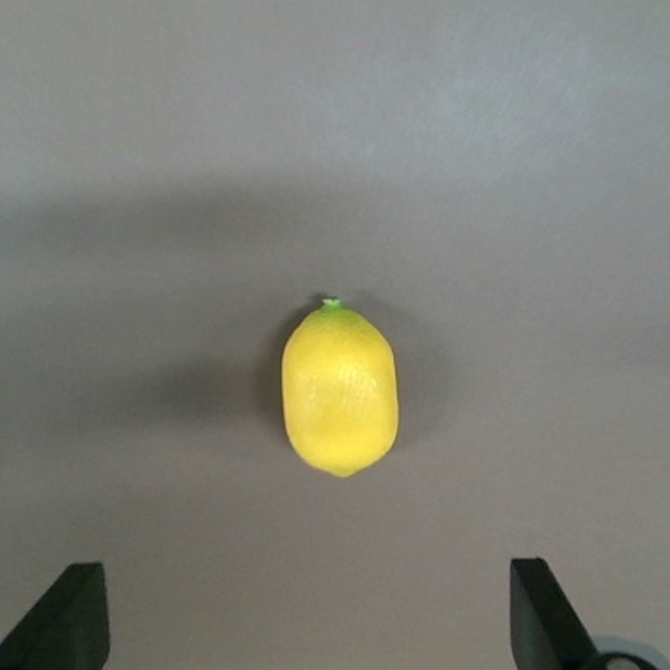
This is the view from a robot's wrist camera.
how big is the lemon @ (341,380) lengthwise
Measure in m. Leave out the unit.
0.093
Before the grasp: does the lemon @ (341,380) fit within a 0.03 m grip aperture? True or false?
False
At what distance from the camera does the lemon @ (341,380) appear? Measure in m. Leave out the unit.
0.331
